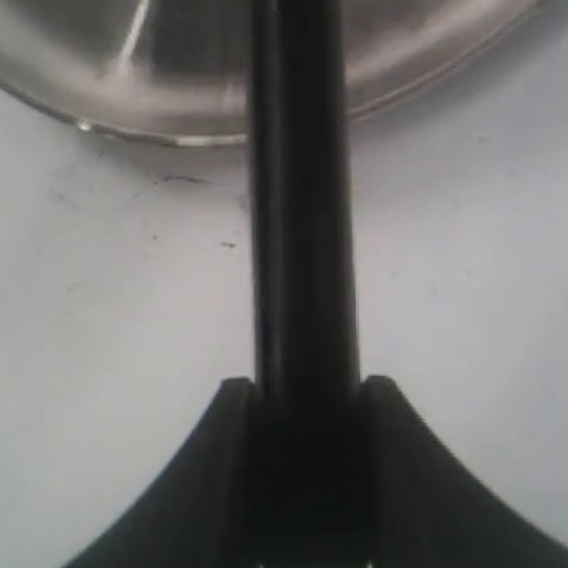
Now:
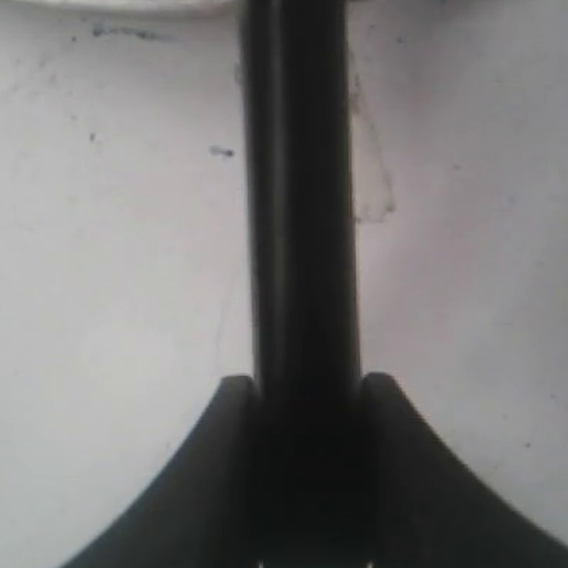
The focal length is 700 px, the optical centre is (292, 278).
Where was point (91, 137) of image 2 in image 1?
[157, 239]
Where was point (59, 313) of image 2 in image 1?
[118, 355]
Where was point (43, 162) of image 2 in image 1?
[126, 254]
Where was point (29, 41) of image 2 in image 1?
[130, 184]
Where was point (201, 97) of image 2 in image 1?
[224, 216]
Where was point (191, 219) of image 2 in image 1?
[211, 290]
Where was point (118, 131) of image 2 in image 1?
[173, 235]
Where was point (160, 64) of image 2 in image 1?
[202, 197]
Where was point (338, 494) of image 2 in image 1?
on the gripper
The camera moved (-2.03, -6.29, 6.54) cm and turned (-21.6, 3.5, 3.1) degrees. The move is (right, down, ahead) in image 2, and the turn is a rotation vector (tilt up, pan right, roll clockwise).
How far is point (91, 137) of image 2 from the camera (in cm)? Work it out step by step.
Same point in image 1: (157, 239)
Lens distortion: small
Corrected for the turn = (157, 239) rotated by (21.6, -3.5, -3.1) degrees = (86, -38)
Disparity in y = -38 - 137 = -175 px
Pixels from centre = -38 - 278 = -316 px
Depth = (focal length * move down - pixels from centre * move ahead) / disparity = (700 * (-6.29) - (-316) * 6.54) / (-175) = (-4403 - (-2066.64)) / (-175) = -2336.36 / (-175) = 13.4 cm
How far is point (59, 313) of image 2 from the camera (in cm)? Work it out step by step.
Same point in image 1: (118, 355)
Lens distortion: small
Corrected for the turn = (118, 355) rotated by (21.6, -3.5, -3.1) degrees = (63, 96)
Disparity in y = 96 - 313 = -217 px
Pixels from centre = 96 - 278 = -182 px
Depth = (focal length * move down - pixels from centre * move ahead) / disparity = (700 * (-6.29) - (-182) * 6.54) / (-217) = (-4403 - (-1190.28)) / (-217) = -3212.72 / (-217) = 14.8 cm
